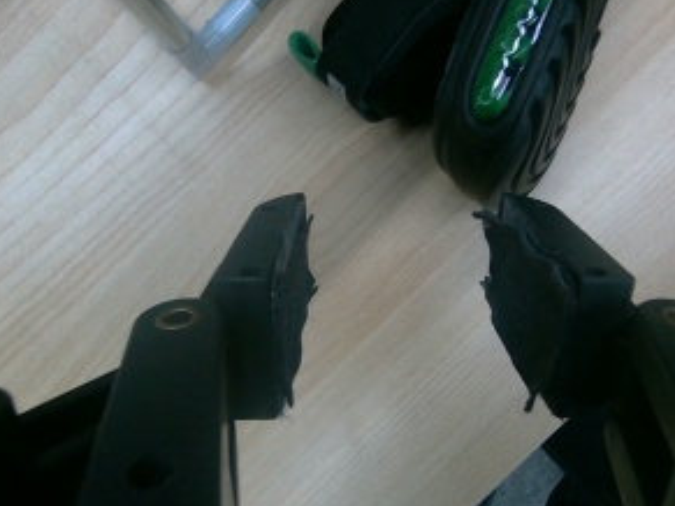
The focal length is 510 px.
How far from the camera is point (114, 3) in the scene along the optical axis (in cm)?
20.0

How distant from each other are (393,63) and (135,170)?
0.11 metres

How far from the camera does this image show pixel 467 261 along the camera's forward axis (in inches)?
7.85

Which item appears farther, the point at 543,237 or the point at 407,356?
the point at 407,356

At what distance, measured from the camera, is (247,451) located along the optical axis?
0.684 ft

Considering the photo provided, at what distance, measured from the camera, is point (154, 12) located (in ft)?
0.49

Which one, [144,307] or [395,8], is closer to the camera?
[395,8]

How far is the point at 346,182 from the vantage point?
20.0 cm

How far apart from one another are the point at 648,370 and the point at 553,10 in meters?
0.11

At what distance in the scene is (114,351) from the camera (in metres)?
0.21

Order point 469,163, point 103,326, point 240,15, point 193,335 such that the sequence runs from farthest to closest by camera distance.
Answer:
point 103,326 → point 240,15 → point 469,163 → point 193,335

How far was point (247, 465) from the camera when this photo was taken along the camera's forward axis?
20.9cm

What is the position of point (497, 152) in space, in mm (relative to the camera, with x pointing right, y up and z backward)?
(48, 30, -147)

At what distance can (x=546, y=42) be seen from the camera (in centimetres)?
13.9

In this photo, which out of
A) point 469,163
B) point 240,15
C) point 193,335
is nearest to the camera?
point 193,335

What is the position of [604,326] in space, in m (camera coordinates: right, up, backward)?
(0.042, -0.012, -0.077)

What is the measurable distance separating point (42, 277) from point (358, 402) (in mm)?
136

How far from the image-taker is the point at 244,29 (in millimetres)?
192

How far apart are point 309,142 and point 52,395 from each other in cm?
14.6

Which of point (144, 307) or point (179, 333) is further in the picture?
point (144, 307)

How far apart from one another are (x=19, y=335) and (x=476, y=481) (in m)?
0.20

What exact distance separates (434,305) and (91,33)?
0.17 metres

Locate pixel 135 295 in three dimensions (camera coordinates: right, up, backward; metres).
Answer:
(-0.080, -0.017, -0.207)
